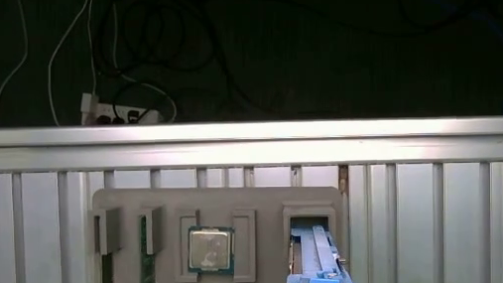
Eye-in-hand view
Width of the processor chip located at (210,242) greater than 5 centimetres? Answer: no
